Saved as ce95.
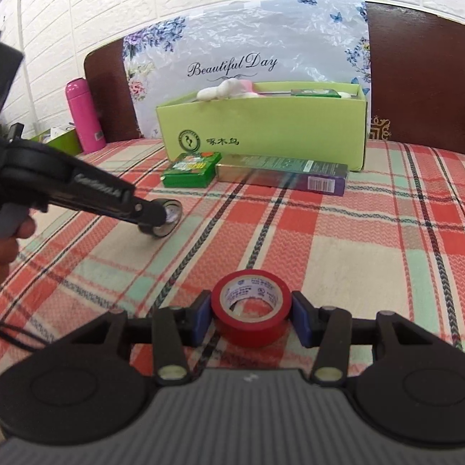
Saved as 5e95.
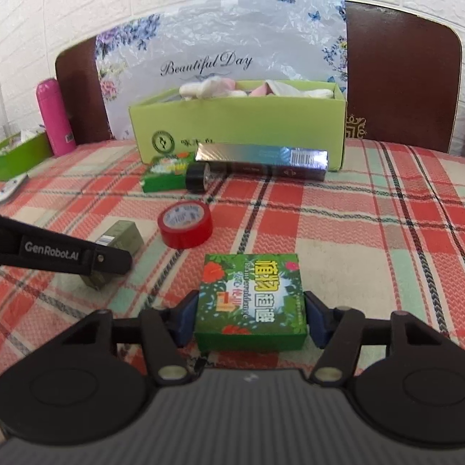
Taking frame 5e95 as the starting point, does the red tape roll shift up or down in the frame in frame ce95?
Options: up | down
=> down
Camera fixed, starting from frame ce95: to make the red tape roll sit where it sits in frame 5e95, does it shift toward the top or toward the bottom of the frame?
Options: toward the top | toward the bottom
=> toward the top
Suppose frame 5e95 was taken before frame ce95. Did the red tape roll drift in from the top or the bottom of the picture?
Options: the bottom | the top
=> the top
